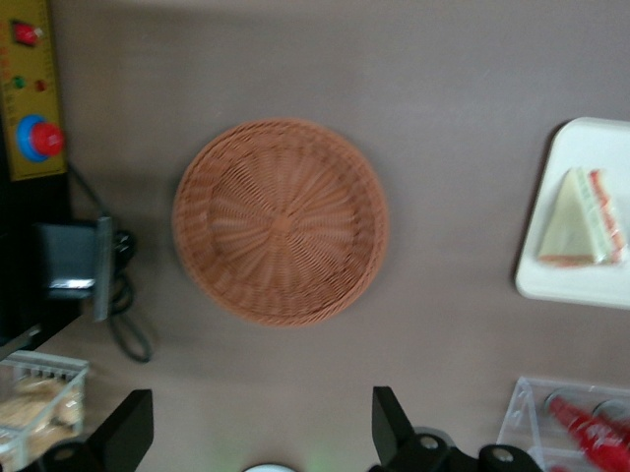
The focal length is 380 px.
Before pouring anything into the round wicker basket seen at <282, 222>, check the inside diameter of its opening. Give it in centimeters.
28 centimeters
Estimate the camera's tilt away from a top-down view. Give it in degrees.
16°
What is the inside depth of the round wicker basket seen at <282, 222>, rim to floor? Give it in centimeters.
4 centimeters
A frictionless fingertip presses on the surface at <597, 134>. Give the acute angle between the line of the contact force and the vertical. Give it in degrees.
1°
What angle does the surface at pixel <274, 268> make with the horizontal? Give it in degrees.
2°
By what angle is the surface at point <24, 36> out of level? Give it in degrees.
88°
